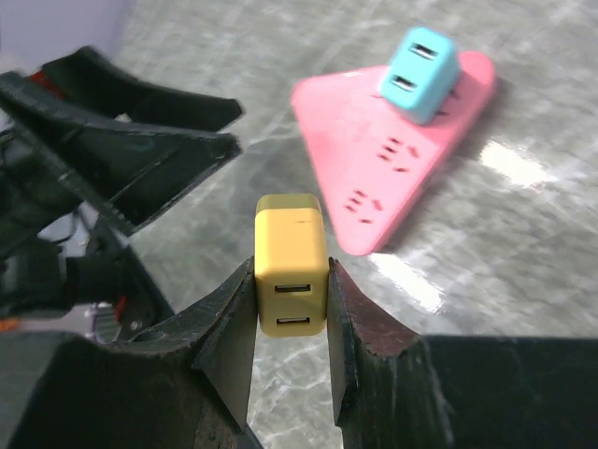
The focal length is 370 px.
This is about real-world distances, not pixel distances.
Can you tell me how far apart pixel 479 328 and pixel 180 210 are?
337 mm

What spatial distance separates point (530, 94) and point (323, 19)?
0.188 meters

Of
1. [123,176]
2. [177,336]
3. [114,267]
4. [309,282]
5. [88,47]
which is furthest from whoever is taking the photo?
[114,267]

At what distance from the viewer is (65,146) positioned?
195 mm

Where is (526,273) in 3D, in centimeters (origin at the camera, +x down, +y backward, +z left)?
(3.1, -22.3, -13.5)

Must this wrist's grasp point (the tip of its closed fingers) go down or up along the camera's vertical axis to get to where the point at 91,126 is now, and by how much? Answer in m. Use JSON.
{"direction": "up", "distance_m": 0.068}

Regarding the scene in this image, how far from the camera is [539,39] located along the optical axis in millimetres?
226

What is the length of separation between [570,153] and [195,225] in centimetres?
34.7

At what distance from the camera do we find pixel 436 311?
0.830 feet

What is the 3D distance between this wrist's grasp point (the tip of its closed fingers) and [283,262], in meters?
0.027

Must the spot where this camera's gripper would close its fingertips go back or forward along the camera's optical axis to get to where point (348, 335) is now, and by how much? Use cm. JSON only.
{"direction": "back", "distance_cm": 7.2}

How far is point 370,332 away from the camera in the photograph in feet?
0.260

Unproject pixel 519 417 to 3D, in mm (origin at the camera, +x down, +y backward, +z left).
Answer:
(16, -30, -18)

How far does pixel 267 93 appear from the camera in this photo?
360 mm

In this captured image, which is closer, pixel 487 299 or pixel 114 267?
pixel 487 299

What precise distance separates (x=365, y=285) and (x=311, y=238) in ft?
0.544

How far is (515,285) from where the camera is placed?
226mm

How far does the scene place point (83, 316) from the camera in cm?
56.3

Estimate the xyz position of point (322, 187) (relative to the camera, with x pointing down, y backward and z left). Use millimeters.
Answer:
(-25, -267, -12)

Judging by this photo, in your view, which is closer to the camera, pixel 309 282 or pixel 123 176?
pixel 309 282

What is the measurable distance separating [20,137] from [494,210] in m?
0.276

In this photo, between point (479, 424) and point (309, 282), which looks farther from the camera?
point (309, 282)

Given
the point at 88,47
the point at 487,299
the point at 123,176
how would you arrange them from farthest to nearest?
the point at 88,47
the point at 487,299
the point at 123,176

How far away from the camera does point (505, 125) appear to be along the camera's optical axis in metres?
0.234

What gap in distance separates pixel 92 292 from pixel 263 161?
0.280m

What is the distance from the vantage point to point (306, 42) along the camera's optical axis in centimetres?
33.5

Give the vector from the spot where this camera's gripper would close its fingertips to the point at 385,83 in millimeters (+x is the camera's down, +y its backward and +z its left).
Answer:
(-93, -49, -48)
